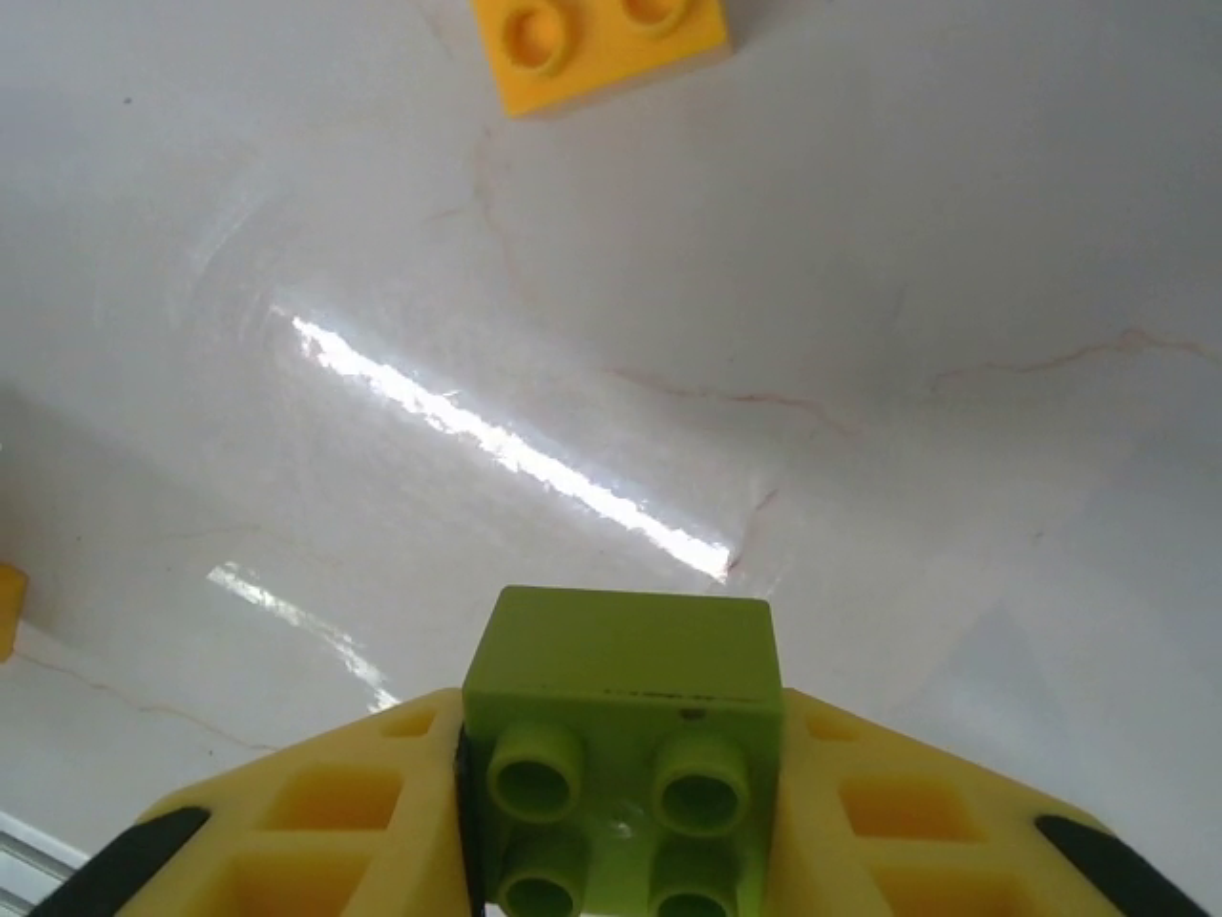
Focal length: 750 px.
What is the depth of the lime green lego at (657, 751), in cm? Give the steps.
Real size ≈ 3.0 cm
Opposite edges: (472, 751), (779, 751)
Size in the image = 779 - 472 = 307 px
Depth = focal length × real size / size in the image = 750 × 3.0 / 307 = 7.3 cm
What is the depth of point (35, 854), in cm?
23.4
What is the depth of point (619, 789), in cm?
7.5
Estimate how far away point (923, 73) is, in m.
0.108
